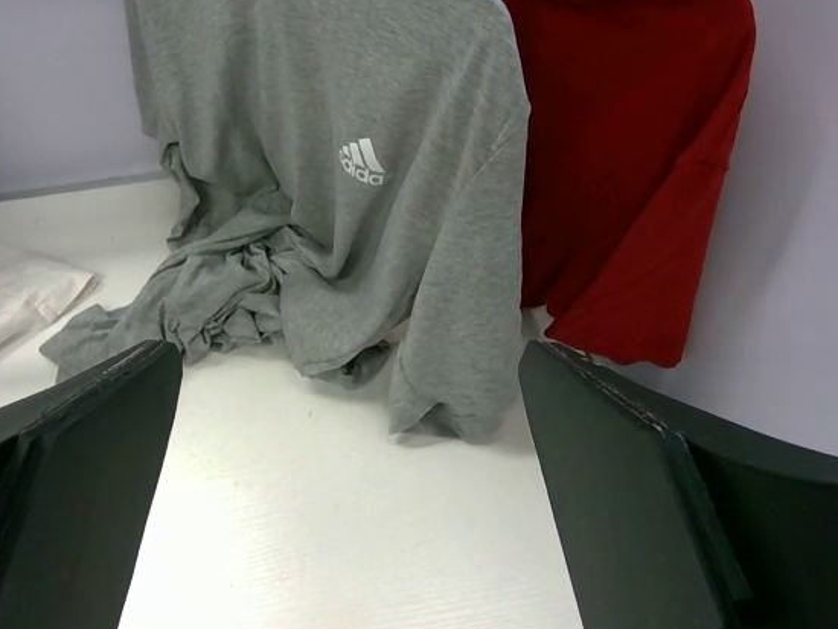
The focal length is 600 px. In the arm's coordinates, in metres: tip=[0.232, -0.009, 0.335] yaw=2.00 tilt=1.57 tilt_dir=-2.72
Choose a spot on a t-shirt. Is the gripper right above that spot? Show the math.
T-shirt: pixel (637, 32)
Going straight down, the gripper lands at: (368, 627)
Gap right in the picture ≈ 0.167 m
Gap up in the picture ≈ 0.252 m
Picture right, in the arm's axes = (cos(yaw), sin(yaw)) = (cos(2.00), sin(2.00)) = (-0.416, 0.909)
Picture up, in the arm's axes = (-sin(yaw), cos(yaw)) = (-0.909, -0.416)
Move = gap right × picture right + gap up × picture up = 0.167 × (-0.416, 0.909) + 0.252 × (-0.909, -0.416) = (-0.299, 0.047) m
Target = tip + move = (0.232, -0.009) + (-0.299, 0.047) = (-0.067, 0.038) m
Distance to move = √((-0.299)² + 0.047²) = 0.303 m
Lined up (within 0.02 m)? 0.303 ≥ 0.02, so no
